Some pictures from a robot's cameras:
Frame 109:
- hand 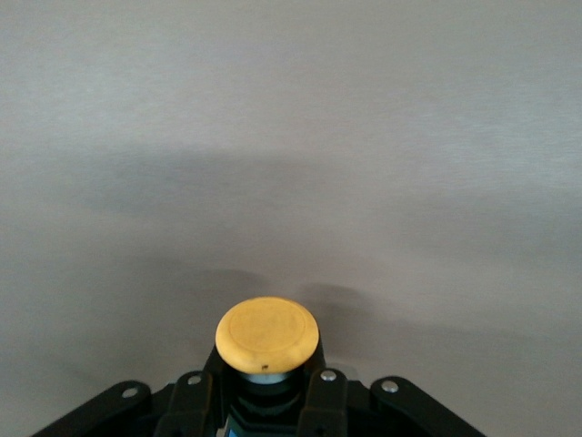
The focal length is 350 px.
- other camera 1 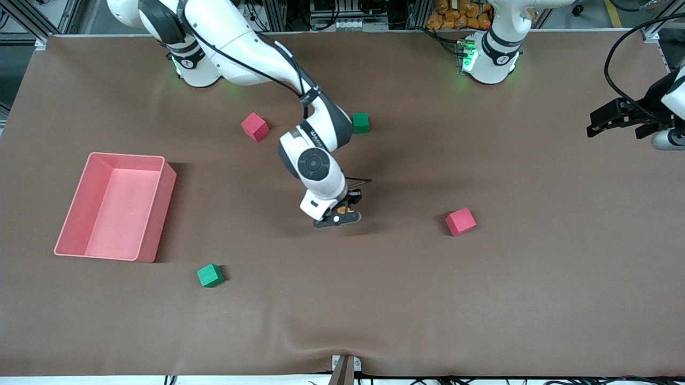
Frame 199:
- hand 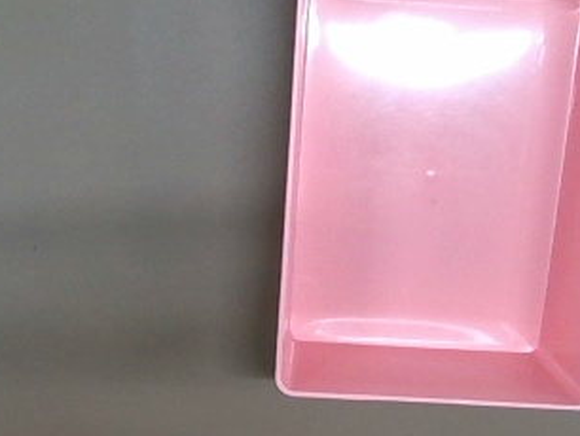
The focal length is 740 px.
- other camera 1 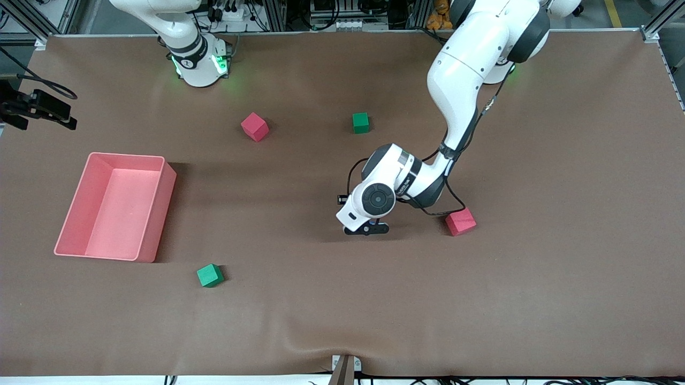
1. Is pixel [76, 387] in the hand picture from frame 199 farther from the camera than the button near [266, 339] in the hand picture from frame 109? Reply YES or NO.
YES
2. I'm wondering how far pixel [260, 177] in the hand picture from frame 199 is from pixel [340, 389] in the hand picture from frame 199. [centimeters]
18.8
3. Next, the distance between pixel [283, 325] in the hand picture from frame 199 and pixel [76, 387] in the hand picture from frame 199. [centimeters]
22.8
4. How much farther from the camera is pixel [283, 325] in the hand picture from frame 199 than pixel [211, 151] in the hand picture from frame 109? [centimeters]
35.8
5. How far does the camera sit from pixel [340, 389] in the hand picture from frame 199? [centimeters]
54.3
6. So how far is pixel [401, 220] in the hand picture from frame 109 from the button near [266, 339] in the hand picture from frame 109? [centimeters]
8.3
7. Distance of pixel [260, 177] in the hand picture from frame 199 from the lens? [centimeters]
61.6
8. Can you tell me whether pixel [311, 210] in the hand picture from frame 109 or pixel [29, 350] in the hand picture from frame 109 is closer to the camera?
pixel [311, 210] in the hand picture from frame 109
